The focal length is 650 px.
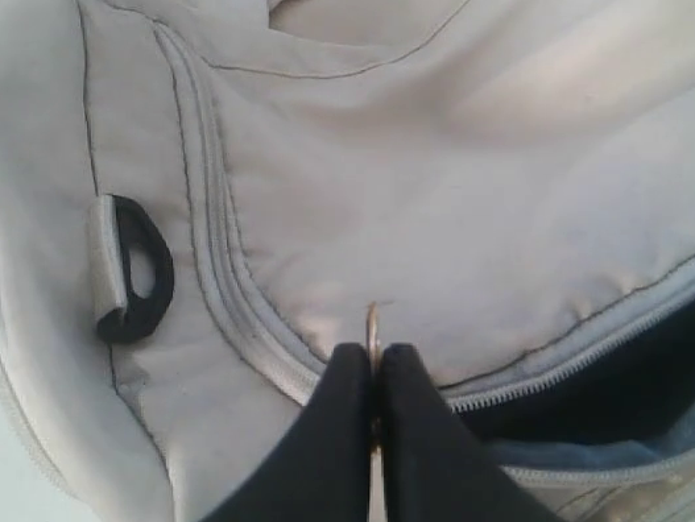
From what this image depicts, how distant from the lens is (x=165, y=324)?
20.2 centimetres

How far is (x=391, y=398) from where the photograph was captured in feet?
0.32

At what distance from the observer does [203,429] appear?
0.19 meters

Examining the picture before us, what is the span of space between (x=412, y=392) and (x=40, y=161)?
150 millimetres

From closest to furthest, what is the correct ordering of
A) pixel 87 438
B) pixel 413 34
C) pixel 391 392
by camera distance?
pixel 391 392
pixel 87 438
pixel 413 34

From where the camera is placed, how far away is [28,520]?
336 millimetres

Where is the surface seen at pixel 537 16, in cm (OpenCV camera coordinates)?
(8.9, -11.4, 29.6)

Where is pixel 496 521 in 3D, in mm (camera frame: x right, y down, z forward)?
(15, 26, 67)

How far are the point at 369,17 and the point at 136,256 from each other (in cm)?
18.5

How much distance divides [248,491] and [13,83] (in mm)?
171

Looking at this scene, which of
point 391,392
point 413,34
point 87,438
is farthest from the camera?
point 413,34

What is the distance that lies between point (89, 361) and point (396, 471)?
5.01 inches

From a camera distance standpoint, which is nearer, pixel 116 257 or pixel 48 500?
pixel 116 257

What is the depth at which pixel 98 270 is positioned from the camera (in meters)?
0.19

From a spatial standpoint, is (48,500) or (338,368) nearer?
(338,368)

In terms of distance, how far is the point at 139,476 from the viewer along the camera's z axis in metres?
0.18

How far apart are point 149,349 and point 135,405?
0.055 feet

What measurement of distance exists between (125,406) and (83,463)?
1.9 cm

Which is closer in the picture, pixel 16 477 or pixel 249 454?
pixel 249 454

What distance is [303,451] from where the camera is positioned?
3.27 inches

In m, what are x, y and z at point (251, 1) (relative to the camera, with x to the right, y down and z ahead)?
(-0.048, -0.129, 0.318)

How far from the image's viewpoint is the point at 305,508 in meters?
0.07

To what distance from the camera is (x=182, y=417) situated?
19.0 cm
